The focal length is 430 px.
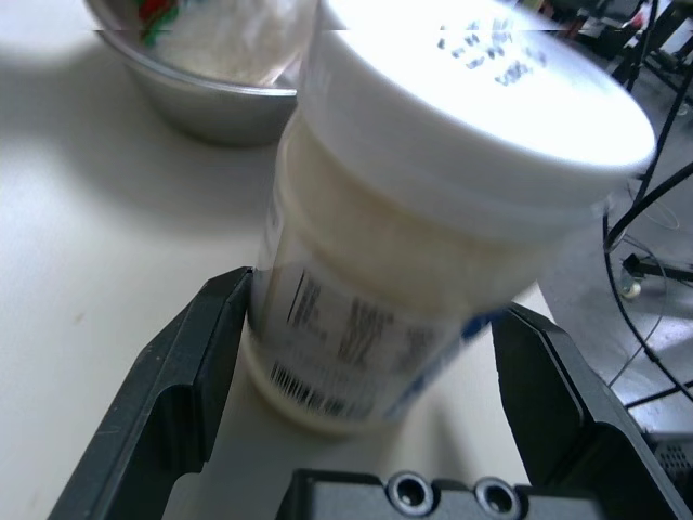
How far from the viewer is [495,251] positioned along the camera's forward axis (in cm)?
6.6

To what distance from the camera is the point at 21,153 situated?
154 millimetres

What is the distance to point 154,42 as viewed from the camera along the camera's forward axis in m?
0.170

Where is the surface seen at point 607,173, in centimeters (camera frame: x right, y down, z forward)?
(3.5, -1.2, 5.7)

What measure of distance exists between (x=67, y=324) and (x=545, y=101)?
5.01 inches

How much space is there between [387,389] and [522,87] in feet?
0.212

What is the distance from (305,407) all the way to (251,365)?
0.020 meters

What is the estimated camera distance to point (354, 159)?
6.2 cm

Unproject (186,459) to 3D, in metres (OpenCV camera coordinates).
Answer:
(-0.029, 0.036, 0.076)

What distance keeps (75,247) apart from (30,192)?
31 mm

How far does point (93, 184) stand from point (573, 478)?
167 mm

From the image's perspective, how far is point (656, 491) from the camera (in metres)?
0.062

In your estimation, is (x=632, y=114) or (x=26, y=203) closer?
(x=632, y=114)

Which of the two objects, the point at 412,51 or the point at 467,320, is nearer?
the point at 412,51

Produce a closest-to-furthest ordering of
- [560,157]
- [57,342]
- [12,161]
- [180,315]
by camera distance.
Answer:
[560,157]
[180,315]
[57,342]
[12,161]

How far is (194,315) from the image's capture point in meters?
0.080

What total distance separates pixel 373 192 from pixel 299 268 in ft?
0.069

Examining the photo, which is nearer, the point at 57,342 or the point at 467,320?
the point at 467,320

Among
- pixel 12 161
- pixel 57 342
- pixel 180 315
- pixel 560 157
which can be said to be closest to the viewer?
pixel 560 157

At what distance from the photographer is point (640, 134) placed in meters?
0.066

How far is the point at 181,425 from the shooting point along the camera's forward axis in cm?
7.1

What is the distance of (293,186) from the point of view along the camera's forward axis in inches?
2.93

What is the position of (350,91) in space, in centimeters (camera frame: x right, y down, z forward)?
(0.0, -2.3, 5.6)
